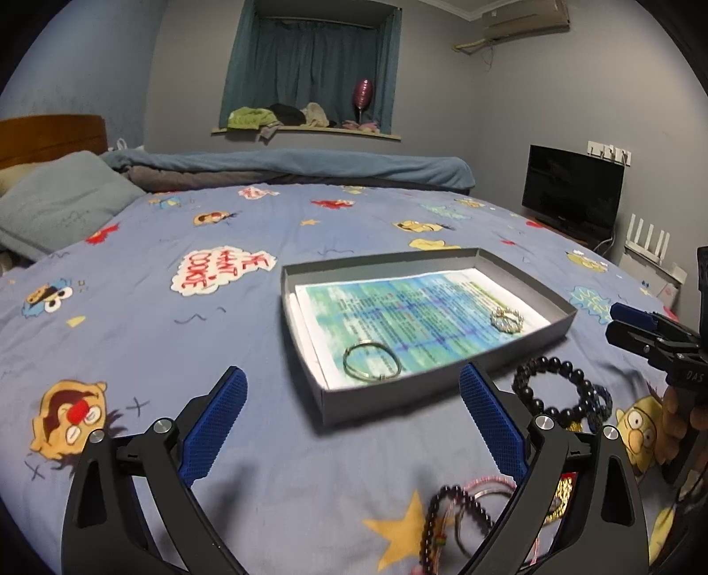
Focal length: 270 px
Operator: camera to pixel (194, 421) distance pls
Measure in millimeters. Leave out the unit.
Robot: 69
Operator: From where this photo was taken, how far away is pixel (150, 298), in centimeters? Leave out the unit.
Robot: 26.1
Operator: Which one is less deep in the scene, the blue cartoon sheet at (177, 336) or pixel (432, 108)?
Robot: blue cartoon sheet at (177, 336)
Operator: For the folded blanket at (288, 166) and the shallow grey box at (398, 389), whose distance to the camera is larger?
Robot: folded blanket
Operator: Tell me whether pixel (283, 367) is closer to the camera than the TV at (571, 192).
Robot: yes
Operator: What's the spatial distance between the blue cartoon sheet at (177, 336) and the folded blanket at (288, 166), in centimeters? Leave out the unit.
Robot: 99.4
